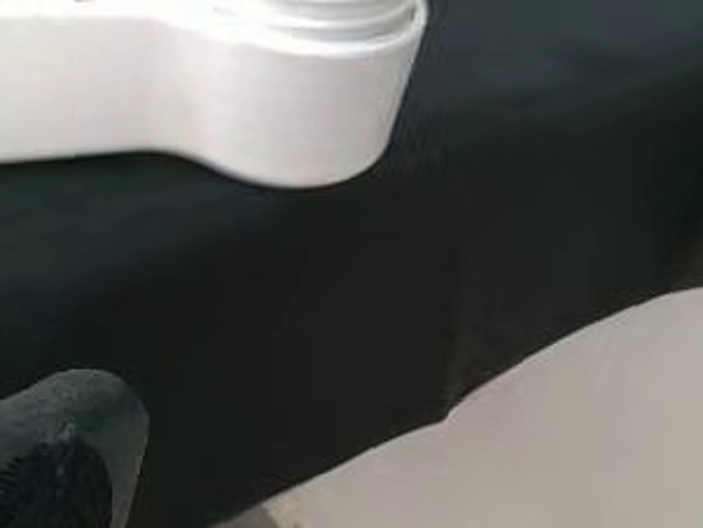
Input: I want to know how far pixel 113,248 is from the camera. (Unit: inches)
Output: 8.9 inches
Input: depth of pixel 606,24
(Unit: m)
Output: 0.336 meters
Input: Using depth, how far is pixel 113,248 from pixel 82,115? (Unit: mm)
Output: 32 millimeters
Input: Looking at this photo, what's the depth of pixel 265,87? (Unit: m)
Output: 0.219 meters
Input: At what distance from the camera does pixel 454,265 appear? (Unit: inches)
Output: 11.7 inches
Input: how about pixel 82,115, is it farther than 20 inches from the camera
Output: no
